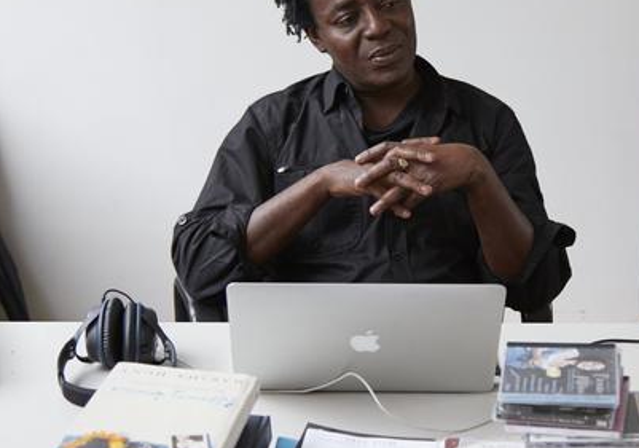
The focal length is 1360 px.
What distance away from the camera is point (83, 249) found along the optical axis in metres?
3.55

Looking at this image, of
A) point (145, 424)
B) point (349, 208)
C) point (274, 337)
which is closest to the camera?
point (145, 424)

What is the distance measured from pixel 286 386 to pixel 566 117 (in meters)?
1.76

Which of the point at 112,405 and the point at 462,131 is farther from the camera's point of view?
the point at 462,131

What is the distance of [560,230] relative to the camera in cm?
219

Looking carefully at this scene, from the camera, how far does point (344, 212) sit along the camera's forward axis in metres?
2.26

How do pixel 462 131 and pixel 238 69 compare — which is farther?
pixel 238 69

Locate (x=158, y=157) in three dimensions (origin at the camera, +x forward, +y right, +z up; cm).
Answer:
(347, -41, 17)

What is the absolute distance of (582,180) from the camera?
137 inches

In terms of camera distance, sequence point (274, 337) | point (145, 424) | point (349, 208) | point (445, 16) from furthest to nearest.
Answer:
point (445, 16), point (349, 208), point (274, 337), point (145, 424)

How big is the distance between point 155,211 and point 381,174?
156 cm

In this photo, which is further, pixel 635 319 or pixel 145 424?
pixel 635 319

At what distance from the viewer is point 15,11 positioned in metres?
3.37

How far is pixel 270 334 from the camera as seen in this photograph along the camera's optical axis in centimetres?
183

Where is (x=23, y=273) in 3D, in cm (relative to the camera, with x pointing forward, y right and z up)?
(356, -76, -13)

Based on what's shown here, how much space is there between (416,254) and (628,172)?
4.52ft

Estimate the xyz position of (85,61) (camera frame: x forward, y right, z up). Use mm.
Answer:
(3406, -580, 403)

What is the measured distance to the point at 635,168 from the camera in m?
3.46

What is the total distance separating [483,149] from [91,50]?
140cm

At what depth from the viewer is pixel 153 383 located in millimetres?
1643

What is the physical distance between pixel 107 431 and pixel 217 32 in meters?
1.98

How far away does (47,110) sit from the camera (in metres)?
3.45

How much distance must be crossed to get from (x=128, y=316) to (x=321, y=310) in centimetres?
33
